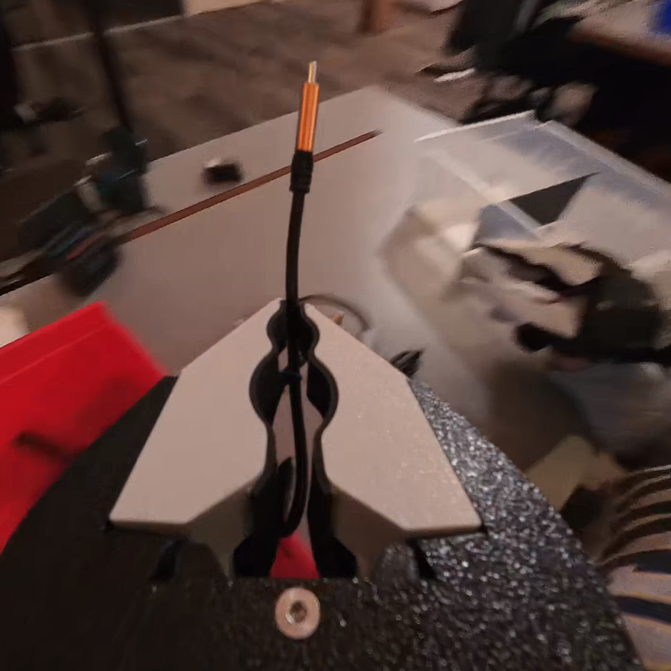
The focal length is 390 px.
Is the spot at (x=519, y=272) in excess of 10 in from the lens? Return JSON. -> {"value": true}
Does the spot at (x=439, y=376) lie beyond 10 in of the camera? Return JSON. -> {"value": true}
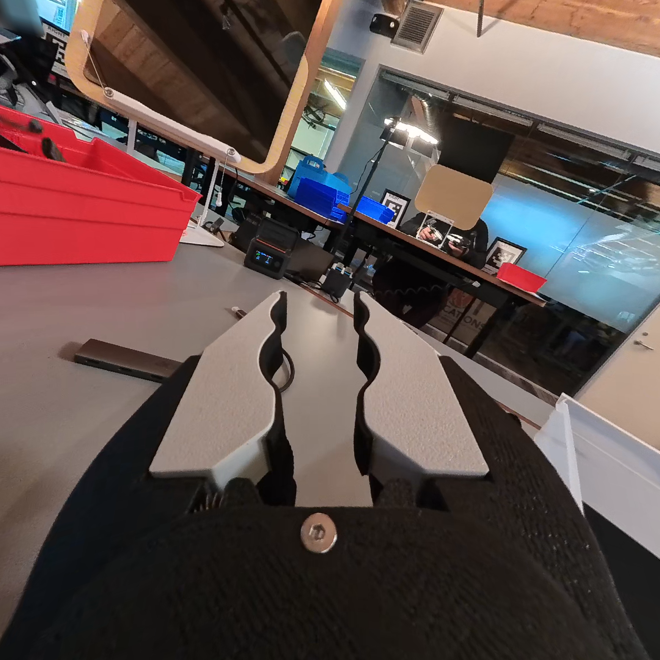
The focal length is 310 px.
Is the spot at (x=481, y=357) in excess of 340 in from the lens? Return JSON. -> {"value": false}
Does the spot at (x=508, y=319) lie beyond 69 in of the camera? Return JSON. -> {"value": true}
